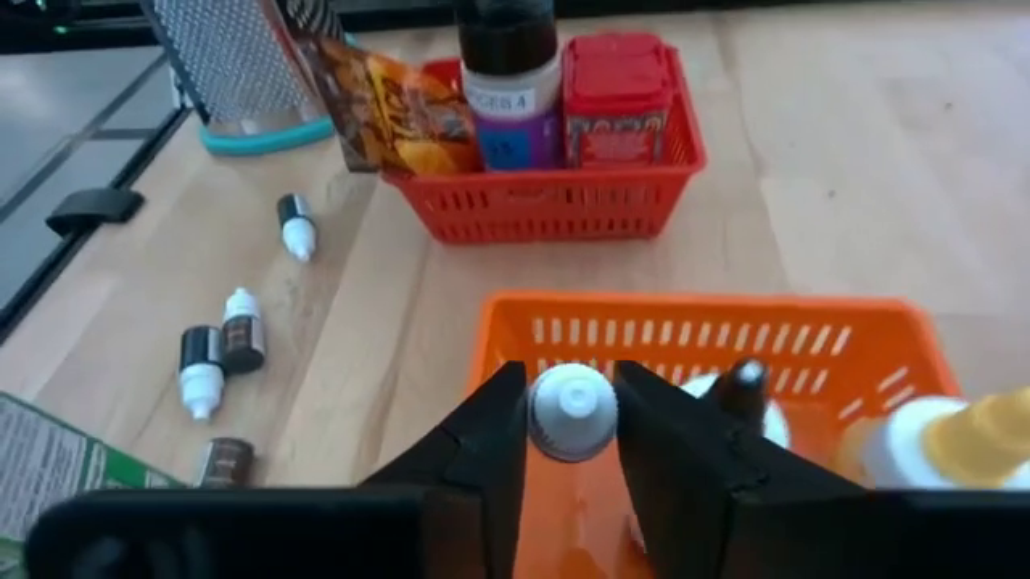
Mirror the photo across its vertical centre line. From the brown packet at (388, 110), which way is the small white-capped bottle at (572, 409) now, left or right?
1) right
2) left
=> 2) left
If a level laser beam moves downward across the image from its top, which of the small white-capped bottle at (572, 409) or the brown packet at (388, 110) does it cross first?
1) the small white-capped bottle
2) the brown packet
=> 2) the brown packet
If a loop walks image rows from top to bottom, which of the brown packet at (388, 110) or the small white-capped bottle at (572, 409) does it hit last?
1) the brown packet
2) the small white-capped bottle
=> 2) the small white-capped bottle
